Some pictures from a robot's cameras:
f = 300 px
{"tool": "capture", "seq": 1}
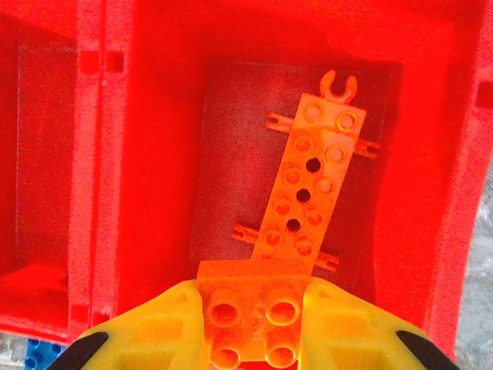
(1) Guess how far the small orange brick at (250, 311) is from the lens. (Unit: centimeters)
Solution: ~8.7 cm
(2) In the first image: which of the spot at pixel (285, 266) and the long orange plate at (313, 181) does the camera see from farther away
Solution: The long orange plate at (313, 181)
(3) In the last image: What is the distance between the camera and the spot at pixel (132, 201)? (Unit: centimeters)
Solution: ~10.8 cm
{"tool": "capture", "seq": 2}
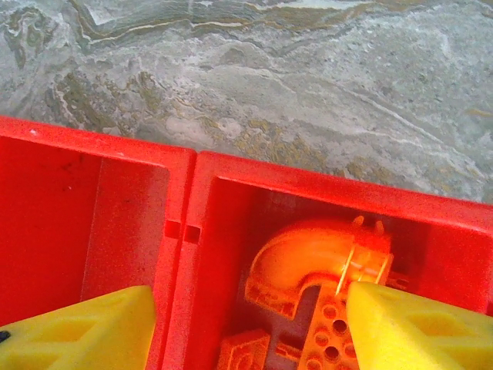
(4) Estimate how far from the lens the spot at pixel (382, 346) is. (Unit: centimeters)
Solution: ~7.1 cm
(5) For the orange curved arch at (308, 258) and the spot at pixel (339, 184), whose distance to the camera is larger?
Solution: The orange curved arch at (308, 258)
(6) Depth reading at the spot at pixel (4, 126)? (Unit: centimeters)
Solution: ~15.0 cm
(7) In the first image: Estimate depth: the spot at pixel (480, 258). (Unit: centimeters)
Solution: ~16.0 cm
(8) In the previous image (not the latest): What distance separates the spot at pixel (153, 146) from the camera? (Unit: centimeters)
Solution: ~11.8 cm
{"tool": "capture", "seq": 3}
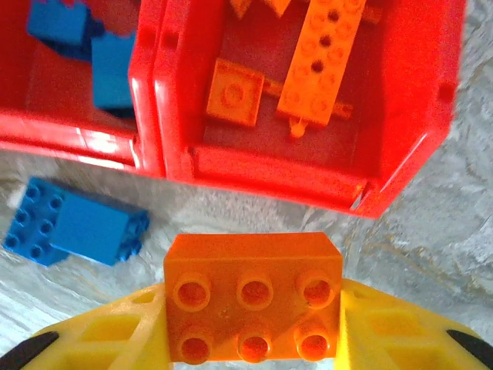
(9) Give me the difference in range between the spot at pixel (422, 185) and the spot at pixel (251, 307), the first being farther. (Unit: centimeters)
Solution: ~11.6 cm
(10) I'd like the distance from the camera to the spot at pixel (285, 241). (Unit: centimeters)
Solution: ~8.9 cm
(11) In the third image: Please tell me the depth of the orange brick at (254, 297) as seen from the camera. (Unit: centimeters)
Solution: ~8.2 cm
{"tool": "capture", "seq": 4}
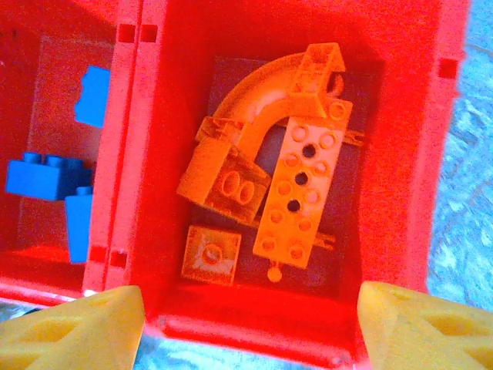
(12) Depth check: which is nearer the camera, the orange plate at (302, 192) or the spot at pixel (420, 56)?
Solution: The spot at pixel (420, 56)
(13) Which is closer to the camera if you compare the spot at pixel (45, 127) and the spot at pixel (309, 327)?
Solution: The spot at pixel (309, 327)
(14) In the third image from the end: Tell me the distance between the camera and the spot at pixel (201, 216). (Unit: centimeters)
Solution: ~12.3 cm
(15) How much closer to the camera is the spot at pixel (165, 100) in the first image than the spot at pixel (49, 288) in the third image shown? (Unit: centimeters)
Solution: 7.9 cm
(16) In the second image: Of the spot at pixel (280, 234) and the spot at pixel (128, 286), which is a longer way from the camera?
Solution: The spot at pixel (128, 286)
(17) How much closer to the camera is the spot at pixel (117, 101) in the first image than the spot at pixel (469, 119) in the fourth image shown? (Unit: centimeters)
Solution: 8.1 cm
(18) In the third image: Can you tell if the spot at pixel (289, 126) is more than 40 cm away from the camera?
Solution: No
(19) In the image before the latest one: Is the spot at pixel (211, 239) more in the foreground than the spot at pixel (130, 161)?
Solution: Yes
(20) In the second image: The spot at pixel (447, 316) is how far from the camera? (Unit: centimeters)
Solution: ~6.9 cm
